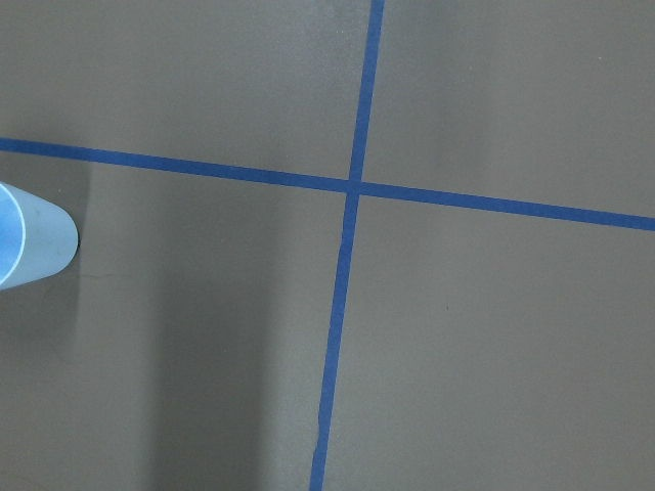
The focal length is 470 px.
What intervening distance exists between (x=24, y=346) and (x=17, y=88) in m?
0.20

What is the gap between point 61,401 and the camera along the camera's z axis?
0.37m

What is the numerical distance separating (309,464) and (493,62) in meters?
0.34

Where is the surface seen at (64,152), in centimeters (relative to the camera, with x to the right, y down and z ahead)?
(-20.4, -7.1, 36.6)

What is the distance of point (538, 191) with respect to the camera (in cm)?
36.7

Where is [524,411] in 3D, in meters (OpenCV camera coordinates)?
(0.153, 0.131, 0.367)

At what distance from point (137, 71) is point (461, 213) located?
274 mm

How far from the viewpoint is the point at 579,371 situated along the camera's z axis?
0.37 metres

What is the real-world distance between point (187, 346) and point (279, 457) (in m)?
0.11

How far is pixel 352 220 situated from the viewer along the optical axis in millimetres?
367

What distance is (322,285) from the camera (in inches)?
14.43

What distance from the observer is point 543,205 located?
36.7 cm

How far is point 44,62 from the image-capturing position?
0.37 m

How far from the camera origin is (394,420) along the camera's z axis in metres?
0.37

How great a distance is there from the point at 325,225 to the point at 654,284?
26.1 cm

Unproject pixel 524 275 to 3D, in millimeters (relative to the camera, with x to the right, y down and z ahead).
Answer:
(153, 25, 367)

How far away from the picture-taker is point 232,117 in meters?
0.37

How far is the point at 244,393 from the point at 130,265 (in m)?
0.13
